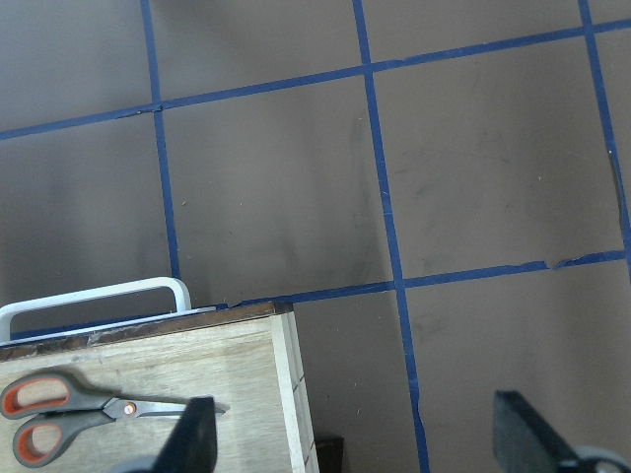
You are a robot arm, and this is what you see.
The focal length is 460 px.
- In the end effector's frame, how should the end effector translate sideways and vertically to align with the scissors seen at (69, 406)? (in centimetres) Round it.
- Move 22cm to the left and 11cm down.
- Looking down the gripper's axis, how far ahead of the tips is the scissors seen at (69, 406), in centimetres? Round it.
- 21cm or so.
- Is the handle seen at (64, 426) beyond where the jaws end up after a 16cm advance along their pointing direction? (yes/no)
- Yes
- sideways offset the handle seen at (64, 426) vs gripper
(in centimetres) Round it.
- Around 23cm to the left.
